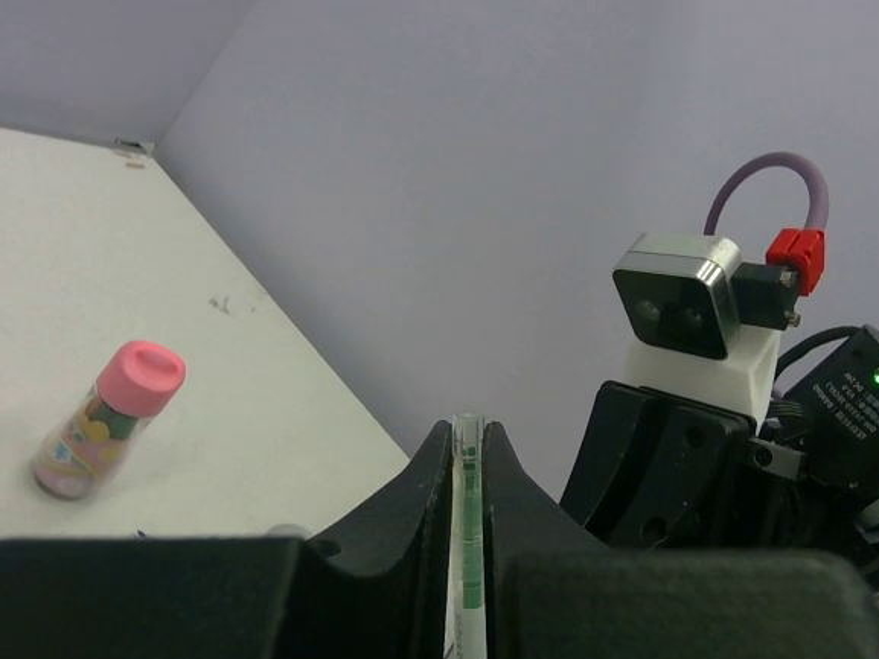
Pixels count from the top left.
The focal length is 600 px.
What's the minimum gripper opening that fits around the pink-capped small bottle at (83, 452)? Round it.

0.04 m.

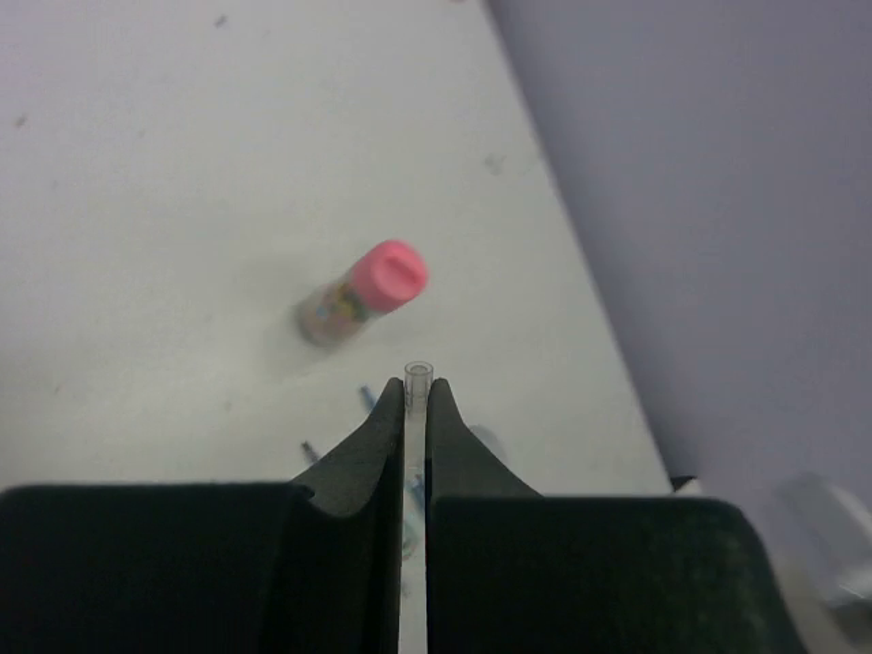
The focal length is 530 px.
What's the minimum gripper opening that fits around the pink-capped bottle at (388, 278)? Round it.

0.03 m.

